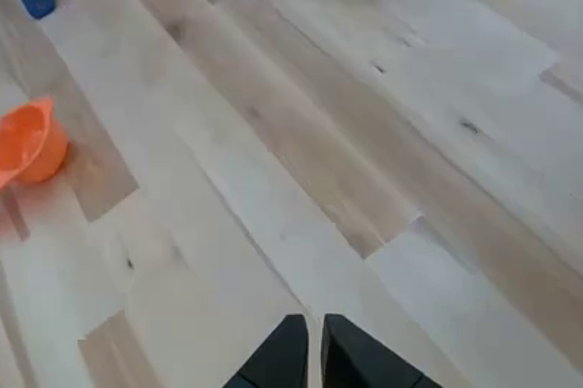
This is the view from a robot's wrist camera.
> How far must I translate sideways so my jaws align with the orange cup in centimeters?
left 20.8 cm
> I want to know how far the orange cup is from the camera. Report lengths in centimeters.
35.6 cm
